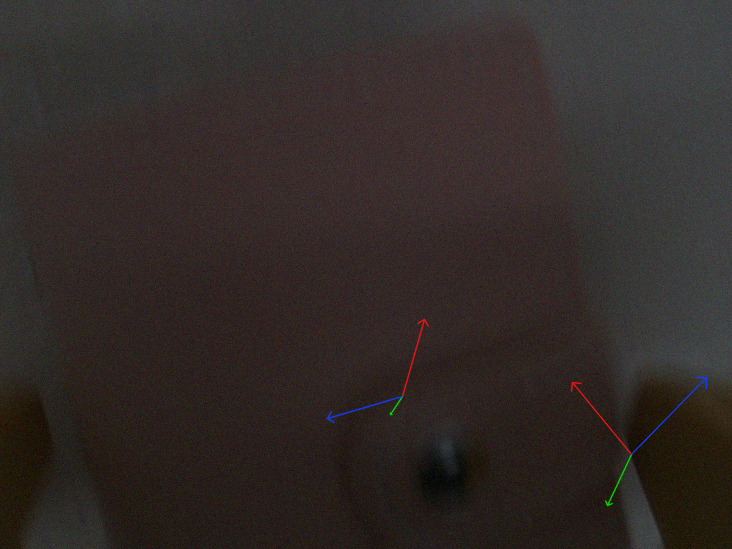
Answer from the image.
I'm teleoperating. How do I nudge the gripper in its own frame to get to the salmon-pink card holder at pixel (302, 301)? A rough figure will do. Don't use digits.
zero inches to the left, one inch up, zero inches back
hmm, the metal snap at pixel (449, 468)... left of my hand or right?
right
